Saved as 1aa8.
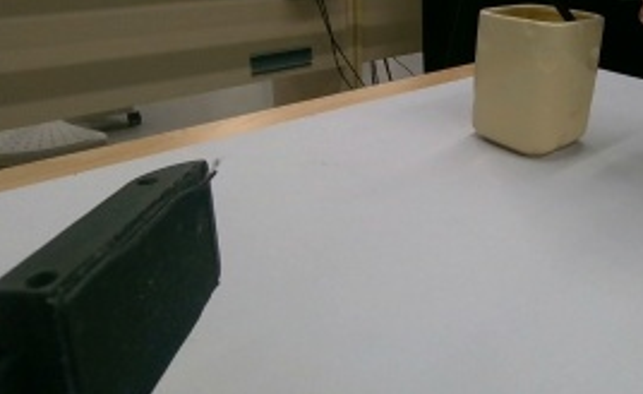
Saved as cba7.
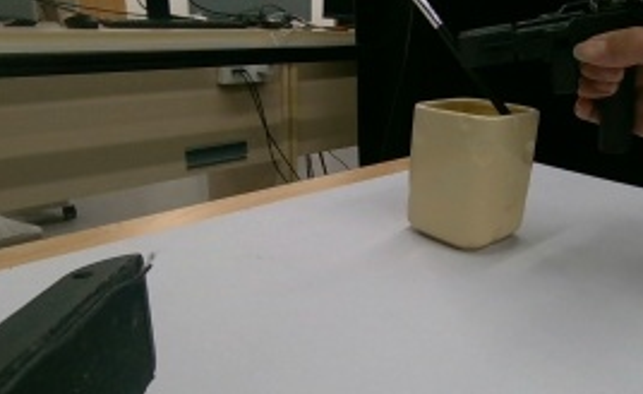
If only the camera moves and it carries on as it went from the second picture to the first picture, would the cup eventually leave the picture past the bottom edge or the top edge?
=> the top edge
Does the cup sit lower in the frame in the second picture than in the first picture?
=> yes
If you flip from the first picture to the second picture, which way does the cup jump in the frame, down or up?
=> down
